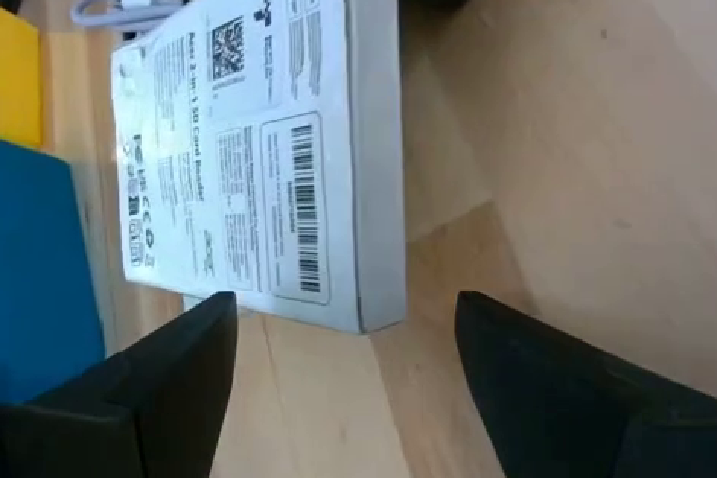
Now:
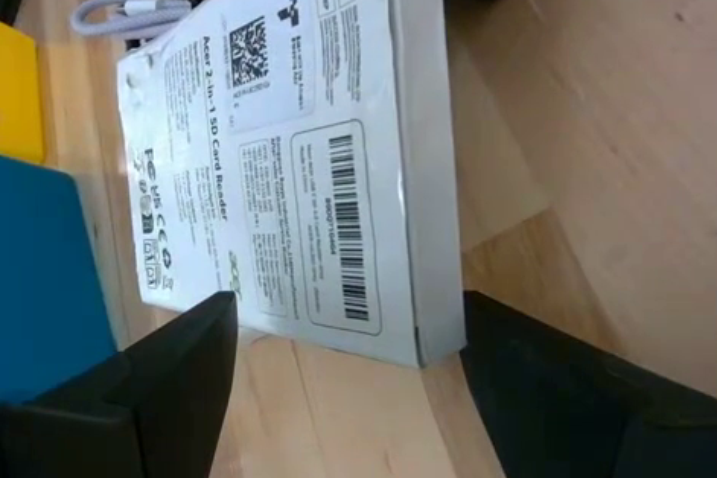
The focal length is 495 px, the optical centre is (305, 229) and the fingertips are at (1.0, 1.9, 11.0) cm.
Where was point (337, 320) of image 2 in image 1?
[293, 292]
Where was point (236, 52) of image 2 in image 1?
[217, 48]
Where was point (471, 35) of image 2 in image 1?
[432, 42]
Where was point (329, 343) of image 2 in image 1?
[286, 313]
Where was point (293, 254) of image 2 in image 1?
[259, 233]
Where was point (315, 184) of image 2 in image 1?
[279, 169]
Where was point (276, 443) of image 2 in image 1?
[246, 420]
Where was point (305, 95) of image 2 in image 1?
[274, 88]
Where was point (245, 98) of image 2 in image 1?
[223, 90]
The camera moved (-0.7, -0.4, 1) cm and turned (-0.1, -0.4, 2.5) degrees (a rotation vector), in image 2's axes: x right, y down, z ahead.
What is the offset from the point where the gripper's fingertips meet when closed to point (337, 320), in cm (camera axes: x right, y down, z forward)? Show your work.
Same point in image 1: (293, 292)
Lens distortion: small
With the camera's turn undone = (293, 292) rotated by (0.1, 0.4, -2.5) degrees = (299, 292)
Shift in x = 299 − 337 = -38 px
Pixels from centre = 299 − 305 = -6 px
Depth = (focal length × move right − pixels from centre × move ahead) ÷ shift = (495 × (-0.7) − (-6) × 1) ÷ (-38) = (-346.5 − (-6)) ÷ (-38) = -340.5 ÷ (-38) = 9.0 cm
Right of the camera = (x − centre x) × depth ÷ focal length = (337 − 305) × 9.0 ÷ 495 = 0.6 cm
Down from the camera = (y − centre y) × depth ÷ focal length = (320 − 229) × 9.0 ÷ 495 = 1.7 cm
From the fingertips = (right, down, depth) − fingertips = (0.6, 1.7, 9.0) − (1.0, 1.9, 11.0) = (-0.4, -0.2, -2.0) cm
If I closed now, would that point be between the fingertips? yes
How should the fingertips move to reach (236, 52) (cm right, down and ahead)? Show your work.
Same point in image 1: (217, 48)
Lens distortion: small
With the camera's turn undone = (217, 48) rotated by (0.1, 0.4, -2.5) degrees = (213, 51)
Shift in x = 213 − 236 = -23 px
Pixels from centre = 213 − 305 = -92 px
Depth = (focal length × move right − pixels from centre × move ahead) ÷ shift = (495 × (-0.7) − (-92) × 1) ÷ (-23) = (-346.5 − (-92)) ÷ (-23) = -254.5 ÷ (-23) = 11.1 cm
Right of the camera = (x − centre x) × depth ÷ focal length = (236 − 305) × 11.1 ÷ 495 = -1.5 cm
Down from the camera = (y − centre y) × depth ÷ focal length = (52 − 229) × 11.1 ÷ 495 = -4.0 cm
From the fingertips = (right, down, depth) − fingertips = (-1.5, -4.0, 11.1) − (1.0, 1.9, 11.0) = (-2.5, -5.9, 0.1) cm
If I closed now, would that point be between the fingertips? no
